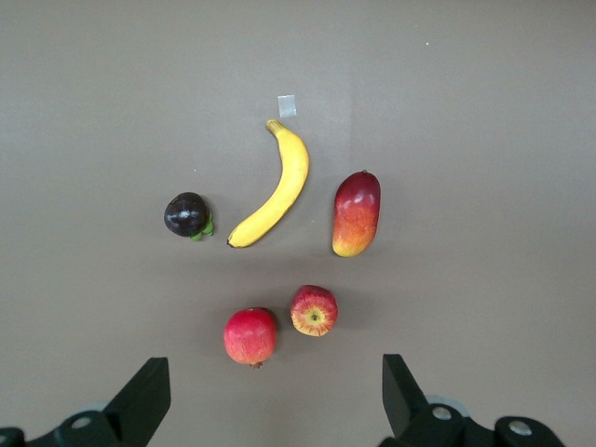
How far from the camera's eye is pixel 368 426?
0.59 meters

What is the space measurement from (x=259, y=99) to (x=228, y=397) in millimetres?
469

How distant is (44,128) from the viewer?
0.52 meters

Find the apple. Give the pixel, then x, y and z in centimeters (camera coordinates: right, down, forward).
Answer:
[314, 310], at (1.8, 11.3, 49.3)

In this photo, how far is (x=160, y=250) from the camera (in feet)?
1.79

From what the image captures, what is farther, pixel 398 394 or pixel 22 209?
pixel 22 209

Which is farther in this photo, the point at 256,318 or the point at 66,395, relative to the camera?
the point at 66,395

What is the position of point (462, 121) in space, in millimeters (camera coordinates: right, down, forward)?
(234, -154, 520)

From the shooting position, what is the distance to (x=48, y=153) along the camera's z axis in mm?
523

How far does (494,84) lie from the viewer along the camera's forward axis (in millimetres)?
512

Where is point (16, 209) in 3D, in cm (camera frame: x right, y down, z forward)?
(-42.6, -2.8, 53.6)

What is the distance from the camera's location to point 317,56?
0.51m

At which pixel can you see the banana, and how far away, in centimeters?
(281, 186), 50.4 centimeters

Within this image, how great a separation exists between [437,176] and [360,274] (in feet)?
0.61

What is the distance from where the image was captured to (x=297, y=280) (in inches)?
21.85

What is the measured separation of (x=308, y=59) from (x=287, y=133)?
11.1cm

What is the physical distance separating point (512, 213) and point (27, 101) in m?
0.73

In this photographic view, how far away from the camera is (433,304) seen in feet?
1.84
